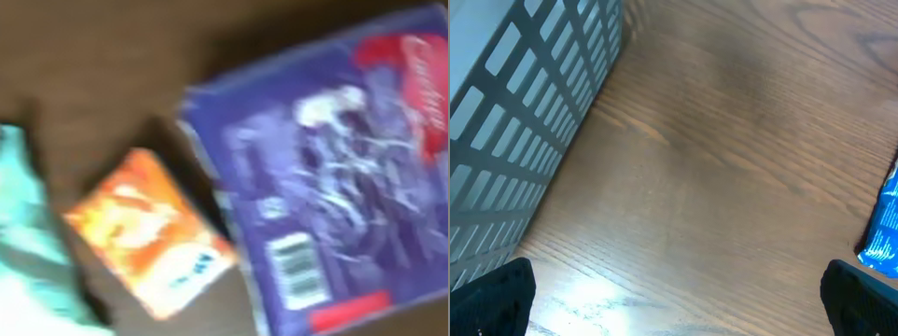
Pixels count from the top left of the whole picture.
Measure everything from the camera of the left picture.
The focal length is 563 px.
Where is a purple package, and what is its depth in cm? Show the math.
Position in the image: (355, 170)
Opposite edges: (307, 44), (399, 310)
Size in the image = √((399 − 307)² + (310 − 44)²) = 281 px
Physical size ≈ 12.4 cm
Depth = focal length × physical size / size in the image = 563 × 12.4 / 281 = 24.8 cm
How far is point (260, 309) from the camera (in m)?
0.262
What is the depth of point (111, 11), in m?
0.290
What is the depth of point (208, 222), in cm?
30.3
